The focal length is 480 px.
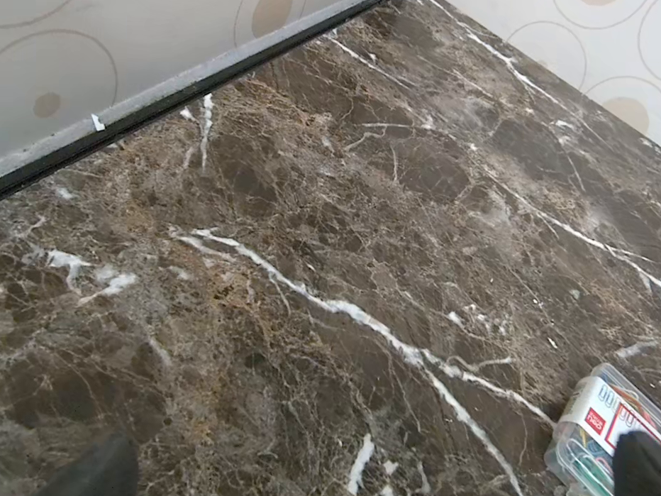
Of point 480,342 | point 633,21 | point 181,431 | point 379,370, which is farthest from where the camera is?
point 633,21

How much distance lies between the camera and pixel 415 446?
25.2 centimetres

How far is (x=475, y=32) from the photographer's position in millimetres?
512

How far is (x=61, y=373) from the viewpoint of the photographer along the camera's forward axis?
0.23 metres

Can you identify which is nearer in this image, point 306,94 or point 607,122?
point 306,94

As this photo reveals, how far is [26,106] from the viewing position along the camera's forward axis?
319 millimetres

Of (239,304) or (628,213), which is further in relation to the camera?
(628,213)

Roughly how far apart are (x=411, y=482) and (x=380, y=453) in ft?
0.06

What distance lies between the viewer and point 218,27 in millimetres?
412

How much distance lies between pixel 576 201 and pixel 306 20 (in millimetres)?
331

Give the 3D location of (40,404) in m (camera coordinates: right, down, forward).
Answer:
(-0.123, 0.061, 0.224)

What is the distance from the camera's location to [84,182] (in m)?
0.28

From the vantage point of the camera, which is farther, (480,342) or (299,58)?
(299,58)

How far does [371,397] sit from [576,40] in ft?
1.54

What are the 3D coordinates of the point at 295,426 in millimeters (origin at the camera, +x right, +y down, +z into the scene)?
(-16, 79, 244)

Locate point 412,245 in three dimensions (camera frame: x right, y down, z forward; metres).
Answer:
(0.056, -0.003, 0.321)

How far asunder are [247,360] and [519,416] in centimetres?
15.5

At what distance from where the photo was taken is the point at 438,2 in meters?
0.53

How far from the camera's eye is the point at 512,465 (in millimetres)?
259

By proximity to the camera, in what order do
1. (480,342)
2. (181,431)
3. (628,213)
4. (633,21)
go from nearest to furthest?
(181,431) < (480,342) < (628,213) < (633,21)

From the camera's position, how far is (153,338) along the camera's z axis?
0.25m

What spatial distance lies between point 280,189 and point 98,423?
15.7 centimetres

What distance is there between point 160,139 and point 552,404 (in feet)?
0.95
